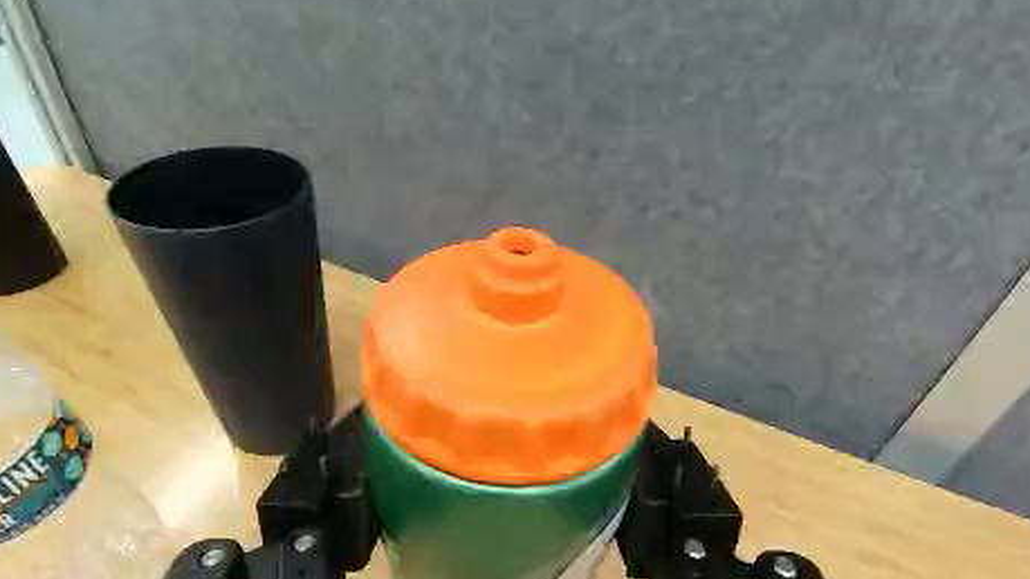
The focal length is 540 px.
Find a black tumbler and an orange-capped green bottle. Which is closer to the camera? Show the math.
Black tumbler: pixel (212, 196), depth ~ 28.8 cm
Orange-capped green bottle: pixel (510, 357), depth ~ 10.5 cm
Compare the depths: 10.5 < 28.8
Answer: orange-capped green bottle
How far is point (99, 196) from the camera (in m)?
0.553
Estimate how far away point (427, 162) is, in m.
0.417
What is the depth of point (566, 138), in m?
0.356
